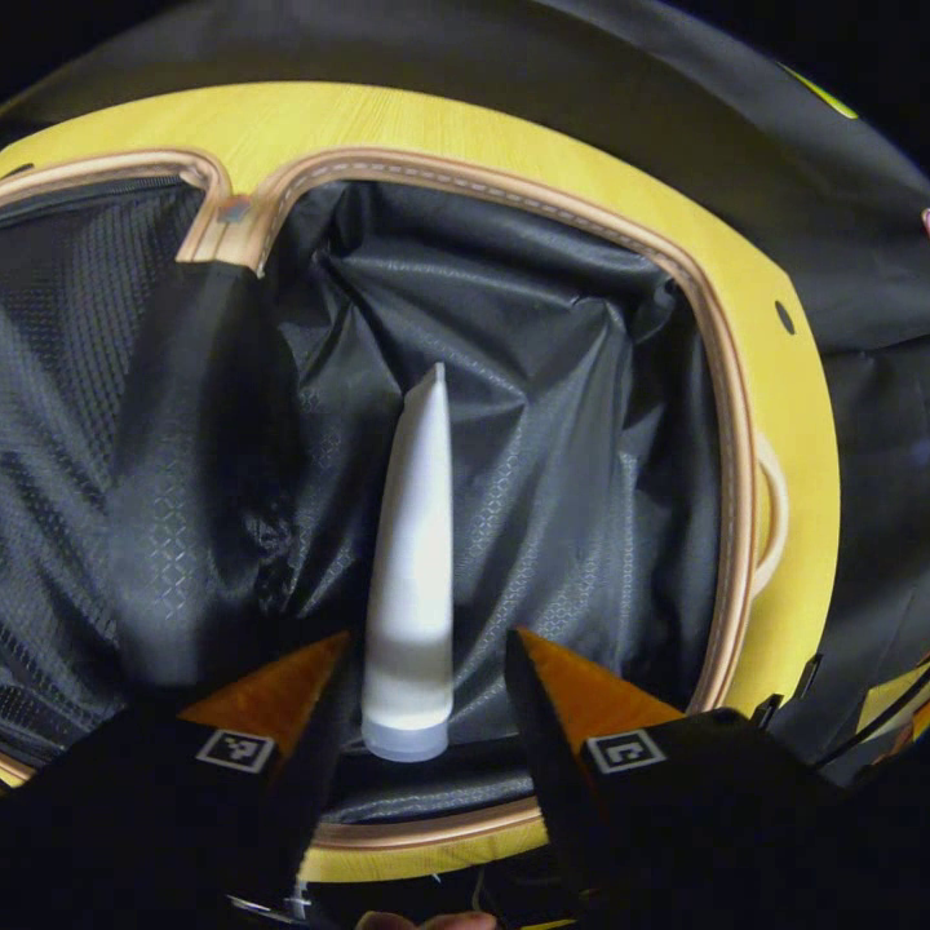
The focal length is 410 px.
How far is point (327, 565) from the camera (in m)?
0.145
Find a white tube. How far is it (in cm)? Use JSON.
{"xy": [407, 695], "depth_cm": 11.1}
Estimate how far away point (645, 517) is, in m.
0.194
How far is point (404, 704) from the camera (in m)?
0.110
